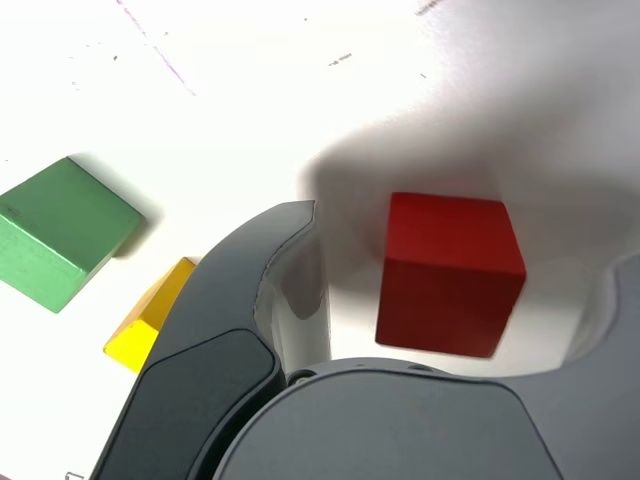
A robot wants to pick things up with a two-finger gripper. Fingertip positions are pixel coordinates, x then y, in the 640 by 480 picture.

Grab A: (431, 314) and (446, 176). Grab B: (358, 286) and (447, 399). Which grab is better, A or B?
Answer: A

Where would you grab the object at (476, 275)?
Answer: [[330, 255], [565, 251]]

